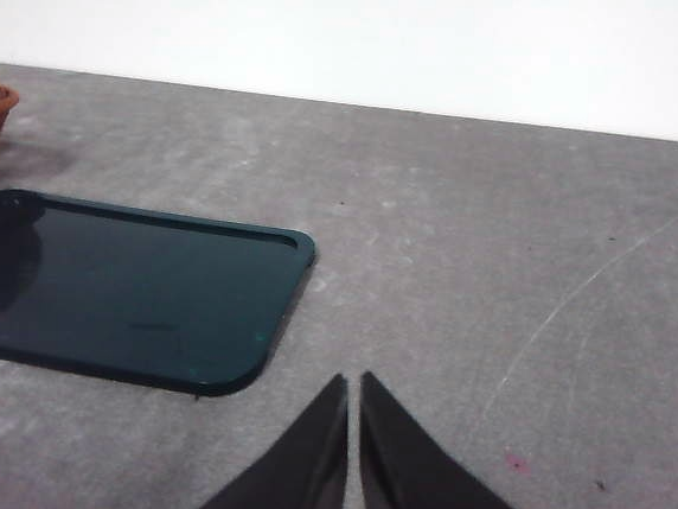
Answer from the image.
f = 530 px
[request] Tell which is farther away: the dark tray at 129,288 or the point at 269,450.
[reply] The dark tray at 129,288.
[request] Depth comparison between the point at 515,106 and the point at 62,252: which is farther?
[reply] The point at 515,106.
[request] distance from camera to the point at 491,341? I need it in inches.
[reply] About 12.5 in.
